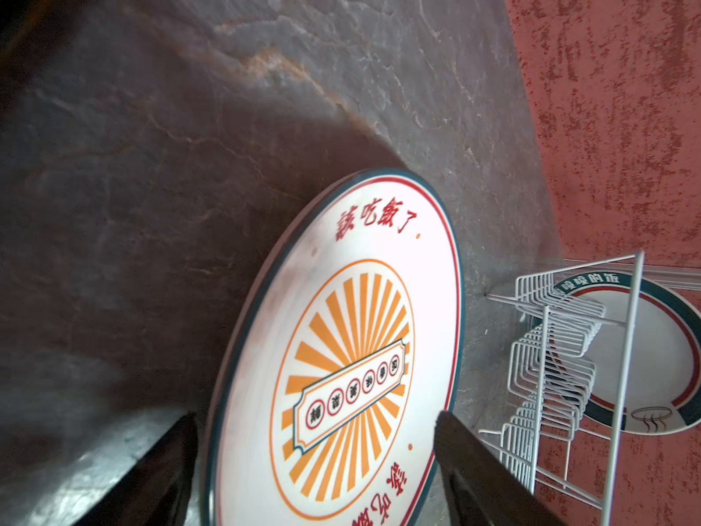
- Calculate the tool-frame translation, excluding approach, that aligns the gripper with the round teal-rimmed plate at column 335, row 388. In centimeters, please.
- right: 1.1 centimeters; down: 3.2 centimeters
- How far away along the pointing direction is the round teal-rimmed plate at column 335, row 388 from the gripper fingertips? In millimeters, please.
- 45 millimeters
